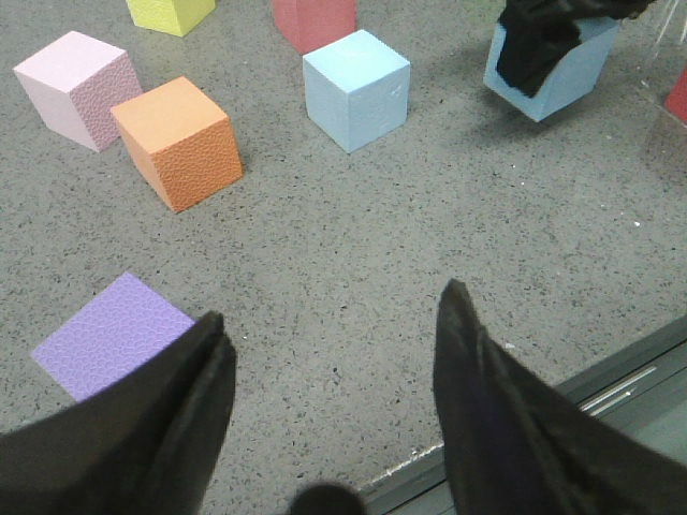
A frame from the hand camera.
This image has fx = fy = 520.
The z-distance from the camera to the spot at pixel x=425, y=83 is 18.6 inches.
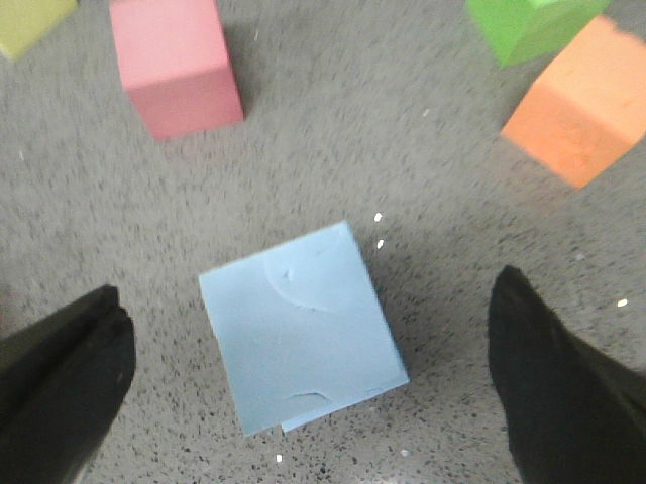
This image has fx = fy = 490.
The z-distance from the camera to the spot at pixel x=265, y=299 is 7.1 inches.
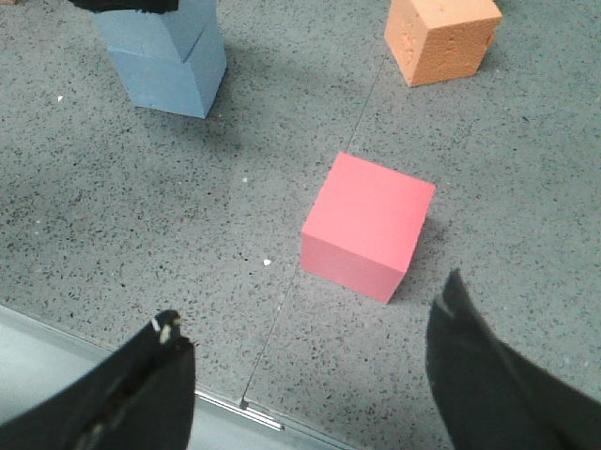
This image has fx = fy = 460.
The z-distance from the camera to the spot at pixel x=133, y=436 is 3.2 inches.
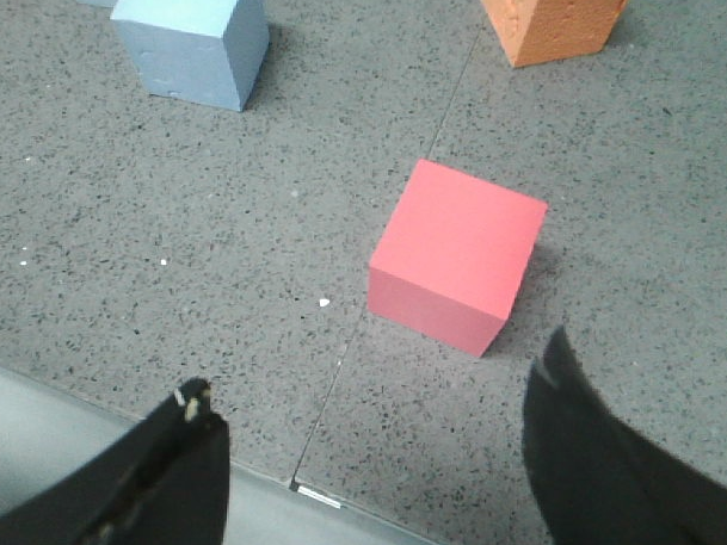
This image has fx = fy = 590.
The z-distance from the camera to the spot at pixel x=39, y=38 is 14.7 inches.
